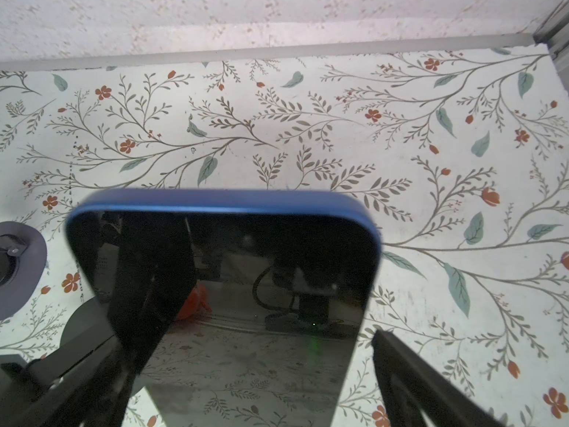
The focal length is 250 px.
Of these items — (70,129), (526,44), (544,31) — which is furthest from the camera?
(544,31)

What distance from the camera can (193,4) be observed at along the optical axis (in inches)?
10.38

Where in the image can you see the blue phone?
(268, 257)

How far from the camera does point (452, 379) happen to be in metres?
0.211

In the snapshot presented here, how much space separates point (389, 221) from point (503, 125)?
0.513 ft

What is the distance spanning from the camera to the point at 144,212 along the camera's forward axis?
4.7 cm

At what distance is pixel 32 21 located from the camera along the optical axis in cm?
25.1

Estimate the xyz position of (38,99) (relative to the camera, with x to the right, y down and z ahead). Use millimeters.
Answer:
(-286, -124, 251)

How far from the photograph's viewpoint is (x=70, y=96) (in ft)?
0.835

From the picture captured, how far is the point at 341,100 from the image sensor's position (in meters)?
0.273

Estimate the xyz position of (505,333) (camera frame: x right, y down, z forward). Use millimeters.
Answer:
(175, 90, 223)

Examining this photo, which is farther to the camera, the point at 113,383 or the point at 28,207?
the point at 28,207

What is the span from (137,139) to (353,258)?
0.272 metres

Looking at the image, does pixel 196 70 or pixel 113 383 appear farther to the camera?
pixel 196 70

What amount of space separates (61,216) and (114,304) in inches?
9.29

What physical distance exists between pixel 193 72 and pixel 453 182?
0.964 ft

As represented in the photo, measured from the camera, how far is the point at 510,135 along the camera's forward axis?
0.273 metres

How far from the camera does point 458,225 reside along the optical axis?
0.245 meters
